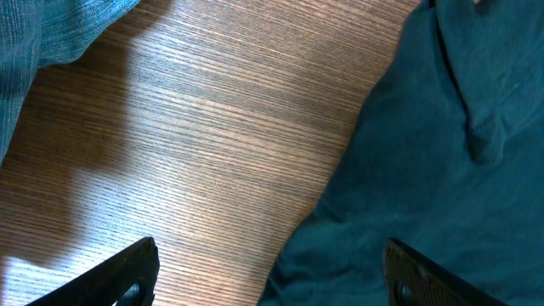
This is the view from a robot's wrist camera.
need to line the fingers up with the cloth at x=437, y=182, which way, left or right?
right
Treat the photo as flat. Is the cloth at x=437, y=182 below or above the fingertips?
above
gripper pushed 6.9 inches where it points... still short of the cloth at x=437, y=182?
no
